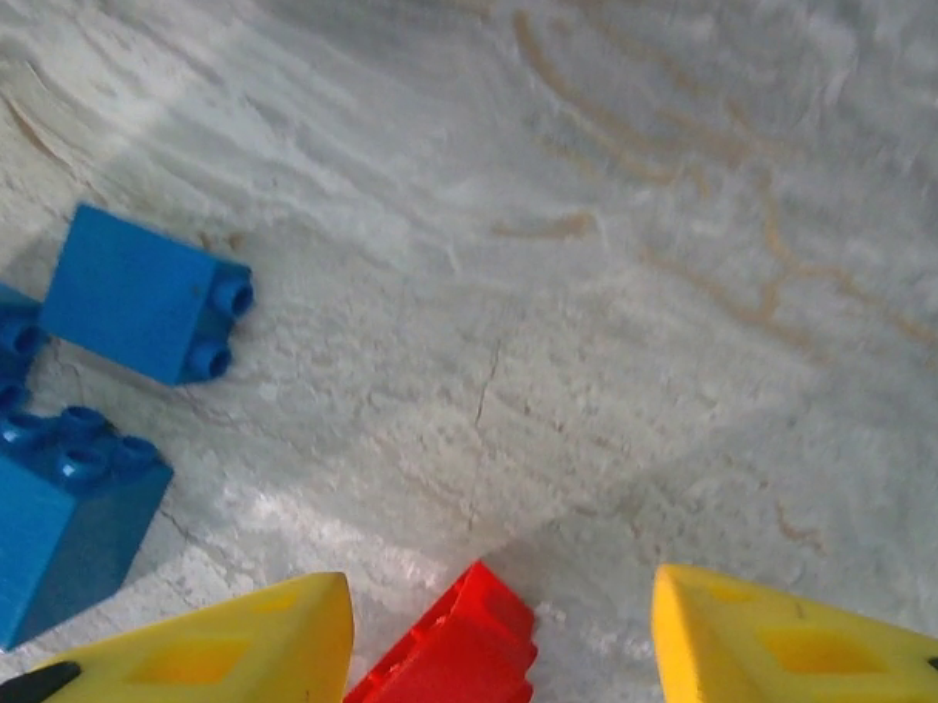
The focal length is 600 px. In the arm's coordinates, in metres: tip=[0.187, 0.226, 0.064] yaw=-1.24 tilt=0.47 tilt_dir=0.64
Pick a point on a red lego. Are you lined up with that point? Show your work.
Red lego: at (448, 663)
Where the gripper would land: (533, 521)
Offset right in the picture ~ -0.015 m
Offset up in the picture ~ -0.022 m
Picture right, in the arm's axes = (cos(yaw), sin(yaw)) = (cos(-1.24), sin(-1.24)) = (0.325, -0.946)
Picture up, in the arm's axes = (-sin(yaw), cos(yaw)) = (0.946, 0.325)
Move = offset right * picture right + offset up * picture up = -0.015 * (0.325, -0.946) + (-0.022) * (0.946, 0.325) = (-0.026, 0.007) m
Target = tip + move = (0.187, 0.226) + (-0.026, 0.007) = (0.161, 0.233) m
Length of the move = sqrt((-0.026)**2 + 0.007**2) = 0.027 m
Lined up (within 0.02 m)? 0.027 >= 0.02, so no
